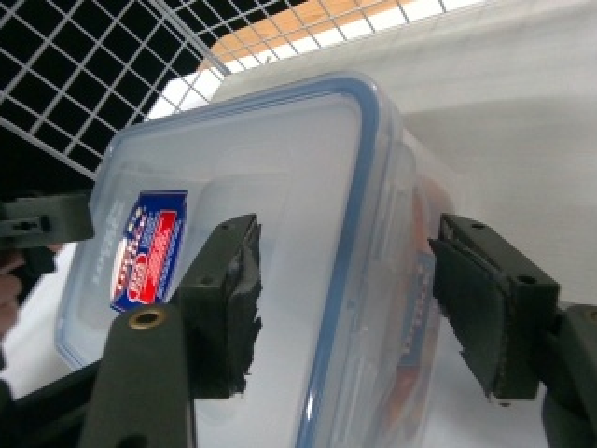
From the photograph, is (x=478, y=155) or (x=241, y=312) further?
(x=478, y=155)

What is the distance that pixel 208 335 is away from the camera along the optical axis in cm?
6.9

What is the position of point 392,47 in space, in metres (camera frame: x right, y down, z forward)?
(0.057, -0.106, 0.241)

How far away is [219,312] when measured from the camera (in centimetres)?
6.8

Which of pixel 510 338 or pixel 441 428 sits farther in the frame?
pixel 441 428

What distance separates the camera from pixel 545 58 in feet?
0.552

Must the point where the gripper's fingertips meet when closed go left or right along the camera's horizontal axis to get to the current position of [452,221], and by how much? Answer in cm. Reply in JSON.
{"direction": "right", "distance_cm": 2.2}

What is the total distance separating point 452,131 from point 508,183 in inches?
1.57

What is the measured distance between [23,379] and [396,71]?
400 mm

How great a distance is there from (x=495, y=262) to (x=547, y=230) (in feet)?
0.275

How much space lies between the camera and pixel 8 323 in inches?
10.18

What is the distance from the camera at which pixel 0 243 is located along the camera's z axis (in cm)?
21.3

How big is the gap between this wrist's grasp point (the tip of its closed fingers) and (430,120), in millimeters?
112

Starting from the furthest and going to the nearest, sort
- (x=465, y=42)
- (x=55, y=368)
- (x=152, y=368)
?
(x=55, y=368)
(x=465, y=42)
(x=152, y=368)

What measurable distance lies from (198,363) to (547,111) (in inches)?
6.33

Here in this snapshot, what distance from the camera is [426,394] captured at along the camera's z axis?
0.478 ft

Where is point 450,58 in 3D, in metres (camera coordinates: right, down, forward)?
(0.078, -0.085, 0.205)

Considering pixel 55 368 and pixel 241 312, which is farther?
pixel 55 368

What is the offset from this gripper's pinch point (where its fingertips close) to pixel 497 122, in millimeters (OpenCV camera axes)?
(72, -50, 57)

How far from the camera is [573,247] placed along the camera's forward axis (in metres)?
0.130

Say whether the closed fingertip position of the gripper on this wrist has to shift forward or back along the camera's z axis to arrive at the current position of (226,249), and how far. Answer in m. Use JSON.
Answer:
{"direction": "back", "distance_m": 0.031}

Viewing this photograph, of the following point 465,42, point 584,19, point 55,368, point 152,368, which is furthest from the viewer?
point 55,368

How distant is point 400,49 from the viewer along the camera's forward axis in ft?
0.774

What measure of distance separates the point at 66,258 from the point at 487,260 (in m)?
0.470

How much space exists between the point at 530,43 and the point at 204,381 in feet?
0.638

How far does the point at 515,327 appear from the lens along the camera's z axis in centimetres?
6.5

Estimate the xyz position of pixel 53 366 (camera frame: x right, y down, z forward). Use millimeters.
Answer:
(-206, 120, 348)
